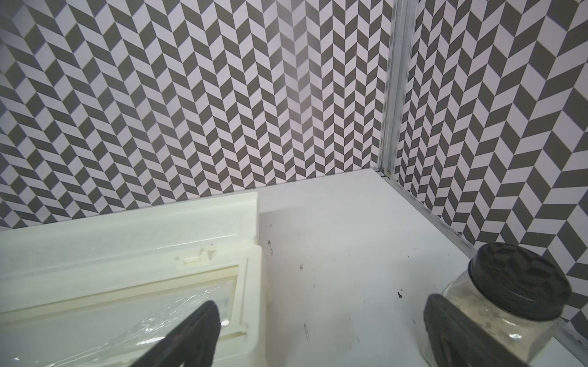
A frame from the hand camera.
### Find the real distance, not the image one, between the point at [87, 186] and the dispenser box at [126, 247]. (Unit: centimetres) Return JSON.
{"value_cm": 25.9}

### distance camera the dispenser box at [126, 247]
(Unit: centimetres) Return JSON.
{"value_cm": 27.8}

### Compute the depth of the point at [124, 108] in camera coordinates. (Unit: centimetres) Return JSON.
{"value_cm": 37.7}

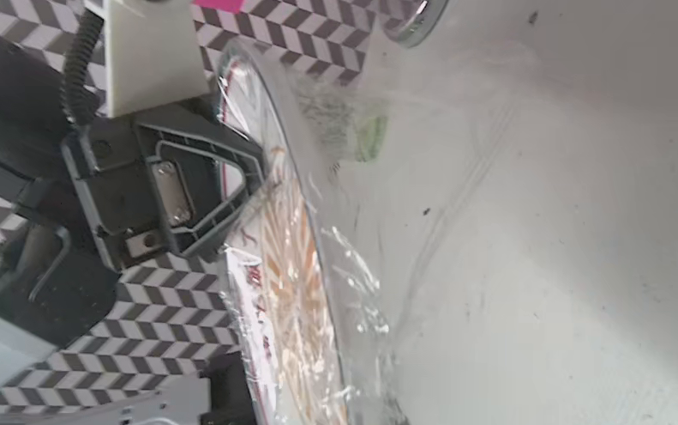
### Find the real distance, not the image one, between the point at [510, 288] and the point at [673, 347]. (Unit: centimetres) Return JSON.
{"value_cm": 11.2}

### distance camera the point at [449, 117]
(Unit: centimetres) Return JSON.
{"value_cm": 44.5}

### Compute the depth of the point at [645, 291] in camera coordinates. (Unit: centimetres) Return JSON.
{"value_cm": 27.5}

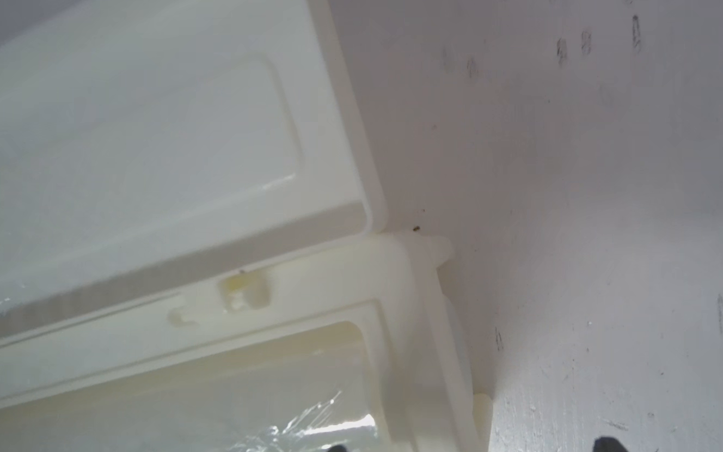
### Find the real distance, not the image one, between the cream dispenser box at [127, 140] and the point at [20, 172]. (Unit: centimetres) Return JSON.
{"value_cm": 5.5}

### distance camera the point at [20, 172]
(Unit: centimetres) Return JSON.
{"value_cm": 19.3}

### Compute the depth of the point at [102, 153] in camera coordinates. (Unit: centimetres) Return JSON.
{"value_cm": 17.8}

